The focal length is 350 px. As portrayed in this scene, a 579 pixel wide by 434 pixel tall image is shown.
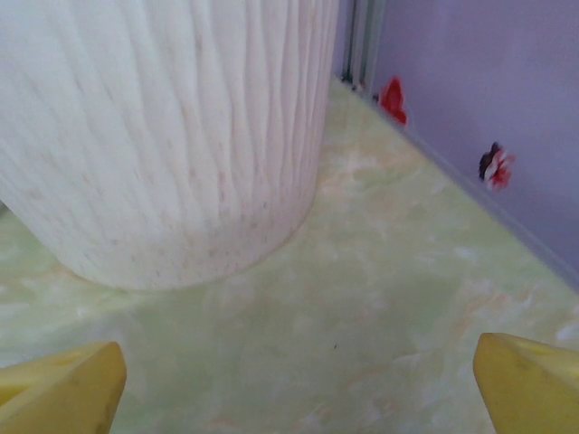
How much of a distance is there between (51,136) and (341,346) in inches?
6.67

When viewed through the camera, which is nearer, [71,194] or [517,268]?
[71,194]

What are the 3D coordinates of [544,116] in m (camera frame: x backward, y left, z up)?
(-0.278, -0.201, 0.081)

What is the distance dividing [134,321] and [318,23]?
0.19m

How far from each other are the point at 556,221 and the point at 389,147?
5.98 inches

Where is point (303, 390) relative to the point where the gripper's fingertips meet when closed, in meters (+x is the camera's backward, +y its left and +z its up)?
(-0.088, -0.004, -0.053)

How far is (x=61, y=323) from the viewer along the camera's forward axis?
0.21 metres

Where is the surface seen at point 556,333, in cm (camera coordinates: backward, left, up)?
(-20.1, -15.3, -6.7)

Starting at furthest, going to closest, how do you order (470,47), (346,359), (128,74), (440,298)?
(470,47)
(440,298)
(346,359)
(128,74)

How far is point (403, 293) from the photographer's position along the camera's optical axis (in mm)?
221

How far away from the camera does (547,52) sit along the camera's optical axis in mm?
262

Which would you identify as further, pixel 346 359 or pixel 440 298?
pixel 440 298

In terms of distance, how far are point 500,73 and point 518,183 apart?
3.84 inches

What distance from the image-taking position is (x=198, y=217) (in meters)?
0.18

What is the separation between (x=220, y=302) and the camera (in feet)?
0.72

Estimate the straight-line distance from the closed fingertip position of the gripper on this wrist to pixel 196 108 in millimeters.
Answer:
97

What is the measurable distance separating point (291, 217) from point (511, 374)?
17.0 centimetres

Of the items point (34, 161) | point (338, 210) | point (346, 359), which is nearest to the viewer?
point (34, 161)

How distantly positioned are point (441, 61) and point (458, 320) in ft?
0.92

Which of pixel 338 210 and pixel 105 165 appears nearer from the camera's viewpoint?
pixel 105 165

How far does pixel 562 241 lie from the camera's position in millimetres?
287

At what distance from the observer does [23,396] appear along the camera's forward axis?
65mm

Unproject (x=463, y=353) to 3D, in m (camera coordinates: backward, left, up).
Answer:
(-0.193, -0.095, -0.075)

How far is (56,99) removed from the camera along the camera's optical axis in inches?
4.51

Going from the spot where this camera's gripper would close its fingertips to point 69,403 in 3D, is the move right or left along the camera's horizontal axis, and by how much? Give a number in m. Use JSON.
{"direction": "left", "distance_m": 0.049}

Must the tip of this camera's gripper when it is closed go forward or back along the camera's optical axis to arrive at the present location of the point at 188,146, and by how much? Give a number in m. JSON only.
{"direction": "forward", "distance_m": 0.052}

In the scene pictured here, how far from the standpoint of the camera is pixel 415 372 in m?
0.19
